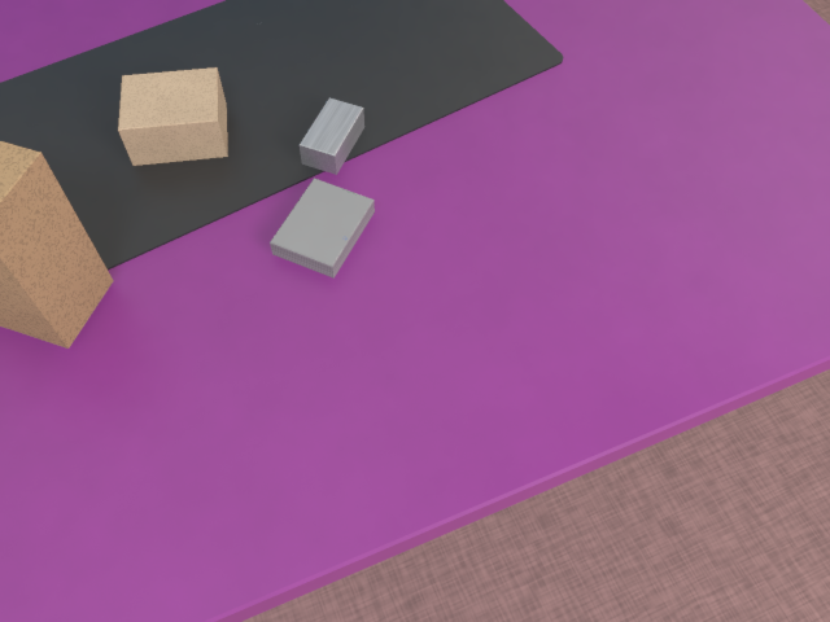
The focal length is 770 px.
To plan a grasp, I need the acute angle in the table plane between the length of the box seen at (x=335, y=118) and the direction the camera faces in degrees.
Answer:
20°.
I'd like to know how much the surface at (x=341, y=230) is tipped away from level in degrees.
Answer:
0°.
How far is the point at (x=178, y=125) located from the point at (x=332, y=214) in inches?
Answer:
5 inches.
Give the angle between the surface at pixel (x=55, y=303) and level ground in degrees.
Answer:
90°.
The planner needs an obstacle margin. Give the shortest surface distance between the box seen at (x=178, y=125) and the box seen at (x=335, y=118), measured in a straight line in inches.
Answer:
2 inches.
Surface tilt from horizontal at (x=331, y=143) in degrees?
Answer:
1°.
